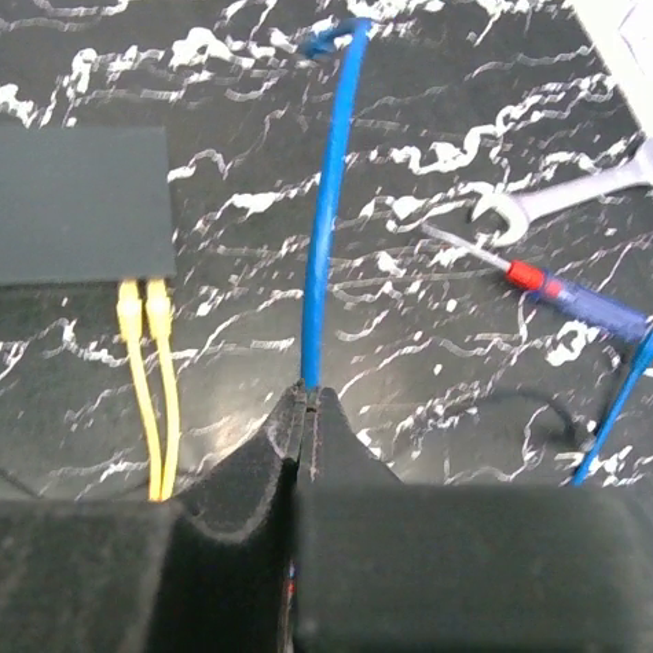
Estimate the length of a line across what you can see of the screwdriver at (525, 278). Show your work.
Actual size ≈ 19.1 cm
Endpoints: (422, 232), (648, 333)
Size in pixels = √((648 − 422)² + (333 − 232)²) = 248 px
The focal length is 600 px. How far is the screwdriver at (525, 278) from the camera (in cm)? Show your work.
Depth = focal length × actual size ÷ size in pixels = 600 × 19.1 ÷ 248 = 46.2 cm
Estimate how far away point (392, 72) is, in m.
0.47
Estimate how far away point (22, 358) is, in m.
0.34
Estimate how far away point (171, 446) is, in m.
0.34
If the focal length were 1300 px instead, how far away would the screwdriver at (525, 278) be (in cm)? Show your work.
Depth = focal length × actual size ÷ size in pixels = 1300 × 19.1 ÷ 248 = 100.1 cm
